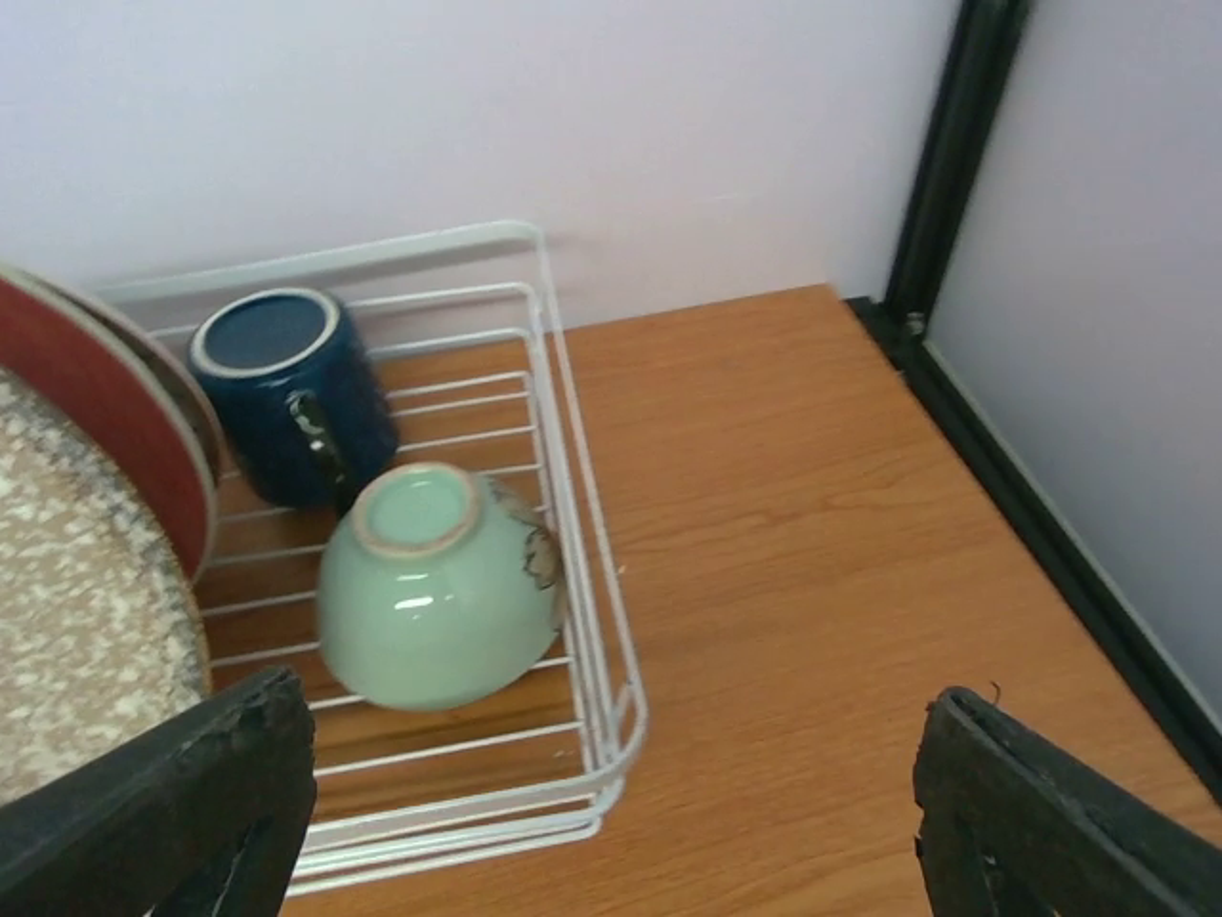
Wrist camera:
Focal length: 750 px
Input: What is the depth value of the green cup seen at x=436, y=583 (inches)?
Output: 11.7 inches.
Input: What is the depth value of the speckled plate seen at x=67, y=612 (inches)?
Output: 9.2 inches.
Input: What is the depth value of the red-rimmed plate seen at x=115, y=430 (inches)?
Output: 10.9 inches.
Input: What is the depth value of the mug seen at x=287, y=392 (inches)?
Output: 13.7 inches.
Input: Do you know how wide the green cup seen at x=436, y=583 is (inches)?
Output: It's about 4.0 inches across.
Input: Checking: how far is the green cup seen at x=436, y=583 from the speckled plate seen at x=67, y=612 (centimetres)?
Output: Best guess: 12.0 centimetres.
